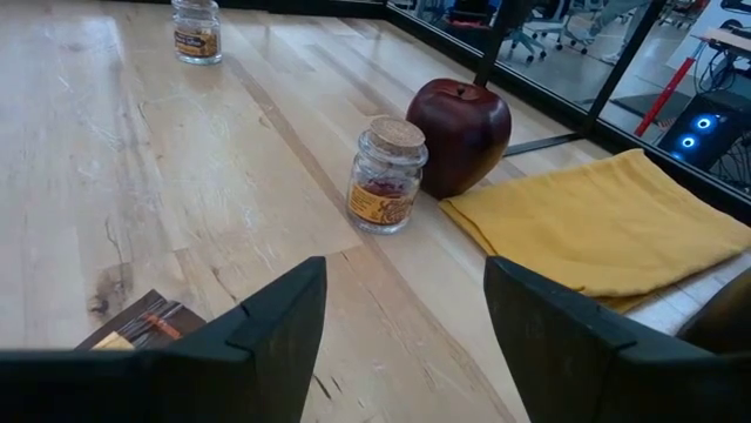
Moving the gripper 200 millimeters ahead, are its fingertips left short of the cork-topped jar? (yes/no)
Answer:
No
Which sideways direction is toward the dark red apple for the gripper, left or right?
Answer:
right
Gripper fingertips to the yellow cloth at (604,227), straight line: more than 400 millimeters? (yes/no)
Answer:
No
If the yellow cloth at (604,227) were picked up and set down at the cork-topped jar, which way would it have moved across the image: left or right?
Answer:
left
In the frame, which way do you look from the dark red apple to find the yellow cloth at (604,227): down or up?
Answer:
down
